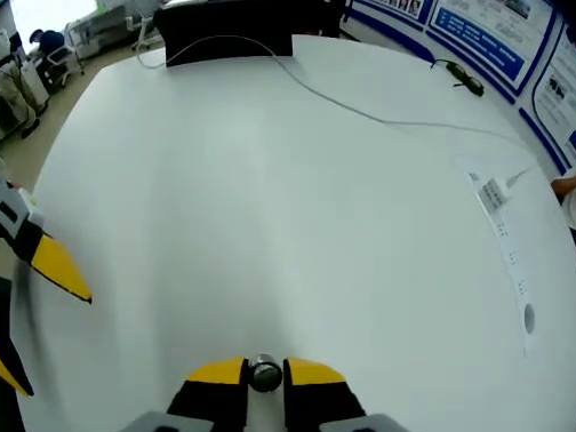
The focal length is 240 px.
Input: How far away does the point at (197, 213) sit from the point where this was shot? Answer in a sentence.
Output: The depth is 0.184 m.
Input: Where along the depth axis is the point at (398, 330), counting from the camera? Answer in a sentence.
Output: It's about 0.153 m away.
Input: Tell me the distance from the viewpoint to the point at (372, 207). Answer in a sentence.
Output: The depth is 0.208 m.
